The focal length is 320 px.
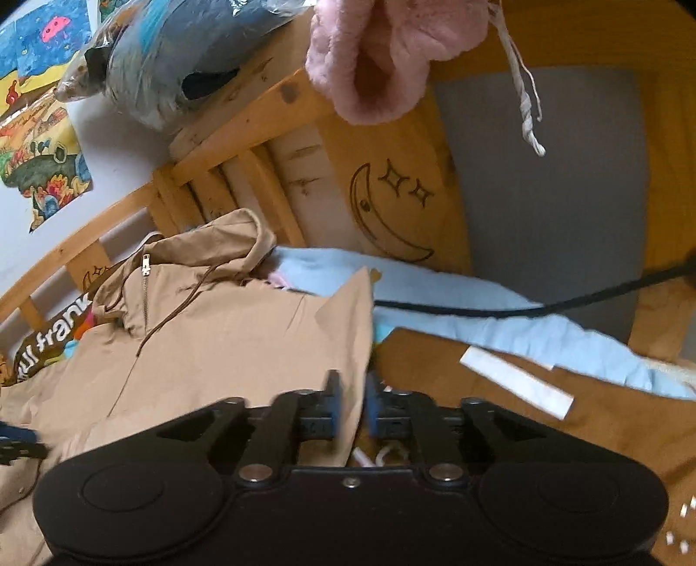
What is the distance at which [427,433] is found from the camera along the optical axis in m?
0.073

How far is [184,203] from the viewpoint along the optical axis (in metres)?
0.720

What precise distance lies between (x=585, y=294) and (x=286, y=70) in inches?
13.66

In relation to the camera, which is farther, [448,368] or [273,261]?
[273,261]

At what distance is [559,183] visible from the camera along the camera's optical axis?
0.155 metres

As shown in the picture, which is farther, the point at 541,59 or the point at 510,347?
the point at 510,347

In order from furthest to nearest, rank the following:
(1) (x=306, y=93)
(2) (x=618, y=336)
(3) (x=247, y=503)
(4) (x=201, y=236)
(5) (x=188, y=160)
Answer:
(5) (x=188, y=160) > (4) (x=201, y=236) > (1) (x=306, y=93) > (2) (x=618, y=336) > (3) (x=247, y=503)

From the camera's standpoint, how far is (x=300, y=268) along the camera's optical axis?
1.227ft

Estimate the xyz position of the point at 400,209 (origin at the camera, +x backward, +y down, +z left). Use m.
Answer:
(-0.257, -0.074, -0.039)

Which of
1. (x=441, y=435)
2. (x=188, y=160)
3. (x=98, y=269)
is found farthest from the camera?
(x=98, y=269)

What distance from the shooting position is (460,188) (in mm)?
213

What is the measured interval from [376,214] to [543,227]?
14.7 centimetres

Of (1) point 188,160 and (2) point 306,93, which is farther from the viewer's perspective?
(1) point 188,160

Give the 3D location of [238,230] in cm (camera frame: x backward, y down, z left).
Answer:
(-39.6, -9.0, 15.0)

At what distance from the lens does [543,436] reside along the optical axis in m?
0.064

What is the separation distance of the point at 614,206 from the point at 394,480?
0.185 metres

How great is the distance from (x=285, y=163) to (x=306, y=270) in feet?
0.458

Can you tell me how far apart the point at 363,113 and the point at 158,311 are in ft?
1.106

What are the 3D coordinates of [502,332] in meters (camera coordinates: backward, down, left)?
(-0.187, 0.020, -0.094)

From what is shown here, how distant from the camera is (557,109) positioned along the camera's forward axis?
4.95 inches

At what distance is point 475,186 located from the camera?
0.203 m

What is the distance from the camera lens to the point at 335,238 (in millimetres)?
385

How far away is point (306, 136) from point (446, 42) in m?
0.250
